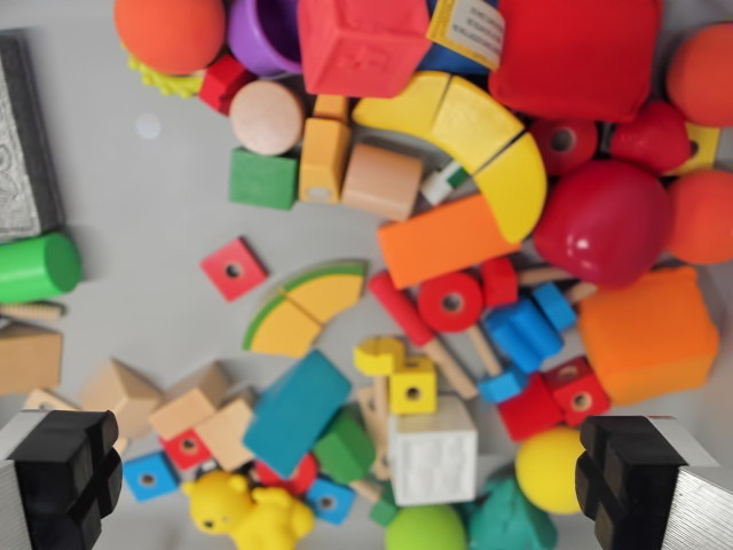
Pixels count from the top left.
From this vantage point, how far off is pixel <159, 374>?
0.441 m
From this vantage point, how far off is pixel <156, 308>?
0.426 m
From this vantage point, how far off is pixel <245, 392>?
0.436 m
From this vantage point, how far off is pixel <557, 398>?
0.423 m
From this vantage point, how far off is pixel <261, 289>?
0.425 m
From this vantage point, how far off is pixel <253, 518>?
0.440 m
